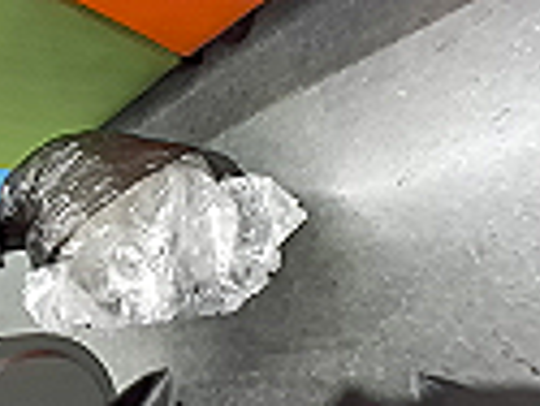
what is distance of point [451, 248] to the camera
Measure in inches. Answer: The camera is 19.7 in from point [451, 248].
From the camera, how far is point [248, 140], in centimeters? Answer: 71.2 cm.
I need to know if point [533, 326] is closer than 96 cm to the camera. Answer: yes
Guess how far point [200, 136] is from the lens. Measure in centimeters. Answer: Point [200, 136] sits about 78.5 cm away.
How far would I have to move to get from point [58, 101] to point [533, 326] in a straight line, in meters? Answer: Estimated: 0.813 m.
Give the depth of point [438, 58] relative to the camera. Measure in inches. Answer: About 21.3 in from the camera.
